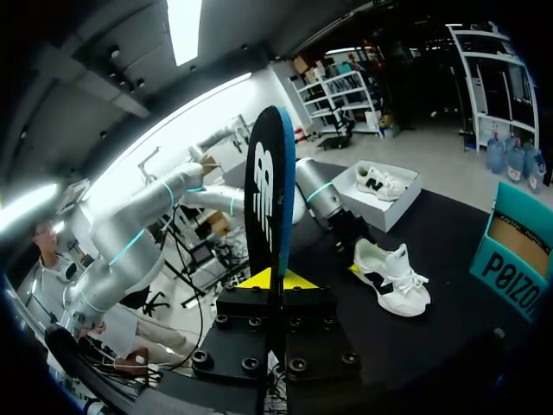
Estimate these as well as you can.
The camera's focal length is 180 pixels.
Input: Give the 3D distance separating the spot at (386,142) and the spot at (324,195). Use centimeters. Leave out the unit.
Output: 315.7
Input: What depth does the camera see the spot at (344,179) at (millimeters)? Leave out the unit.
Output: 884
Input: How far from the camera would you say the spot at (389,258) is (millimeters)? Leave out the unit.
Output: 366
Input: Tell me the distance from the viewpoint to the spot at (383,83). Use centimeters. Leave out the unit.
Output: 253.4
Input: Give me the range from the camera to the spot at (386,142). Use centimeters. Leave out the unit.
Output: 281.2
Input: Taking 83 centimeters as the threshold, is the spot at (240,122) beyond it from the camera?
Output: Yep
